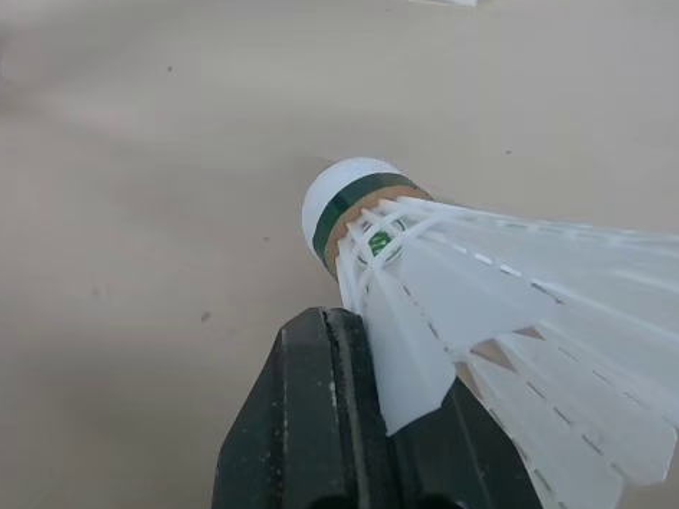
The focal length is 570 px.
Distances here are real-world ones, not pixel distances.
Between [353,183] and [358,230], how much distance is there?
0.013 m

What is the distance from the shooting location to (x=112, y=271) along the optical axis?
0.122 m

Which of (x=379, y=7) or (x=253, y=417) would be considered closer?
(x=253, y=417)

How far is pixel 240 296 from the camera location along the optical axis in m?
0.115

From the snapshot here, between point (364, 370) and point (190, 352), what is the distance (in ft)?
0.160

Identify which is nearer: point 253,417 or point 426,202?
point 253,417

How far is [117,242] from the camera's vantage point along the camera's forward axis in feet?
0.419

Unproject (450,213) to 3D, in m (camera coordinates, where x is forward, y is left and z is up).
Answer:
(0.104, -0.020, 0.007)

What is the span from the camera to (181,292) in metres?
0.117

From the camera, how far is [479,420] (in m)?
0.066

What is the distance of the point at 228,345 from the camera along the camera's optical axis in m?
0.108

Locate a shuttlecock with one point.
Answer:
(509, 314)

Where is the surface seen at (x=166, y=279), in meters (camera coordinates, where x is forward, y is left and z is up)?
(0.120, 0.038, -0.006)

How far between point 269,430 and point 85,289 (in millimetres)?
75

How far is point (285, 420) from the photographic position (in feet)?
0.204

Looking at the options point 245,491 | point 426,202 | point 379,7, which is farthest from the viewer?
point 379,7

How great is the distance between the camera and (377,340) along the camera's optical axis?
77mm

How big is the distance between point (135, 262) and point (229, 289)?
0.080 ft
